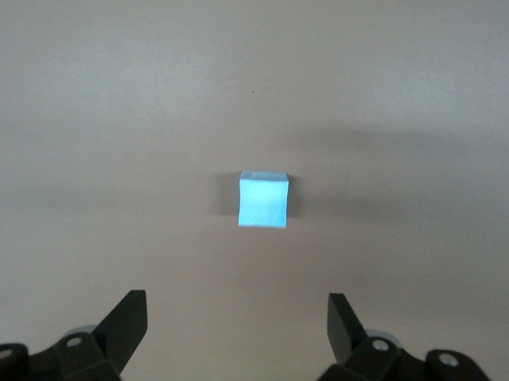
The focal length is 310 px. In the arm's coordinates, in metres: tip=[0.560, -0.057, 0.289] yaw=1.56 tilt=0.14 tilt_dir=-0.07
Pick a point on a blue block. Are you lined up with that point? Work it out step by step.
Blue block: at (264, 190)
Where the gripper would land: (249, 203)
Gap right in the image ≈ 0.018 m
Gap up in the image ≈ 0.016 m
Image right, in the arm's axes = (cos(yaw), sin(yaw)) = (cos(1.56), sin(1.56)) = (0.011, 1.000)
Image up, in the arm's axes = (-sin(yaw), cos(yaw)) = (-1.000, 0.011)
Move = gap right * image right + gap up * image up = 0.018 * (0.011, 1.000) + 0.016 * (-1.000, 0.011) = (-0.016, 0.018) m
Goal = tip + move = (0.560, -0.057) + (-0.016, 0.018) = (0.544, -0.039) m
Length of the move = sqrt((-0.016)^2 + 0.018^2) = 0.024 m
Lined up (within 0.02 m)? 0.024 >= 0.02, so no
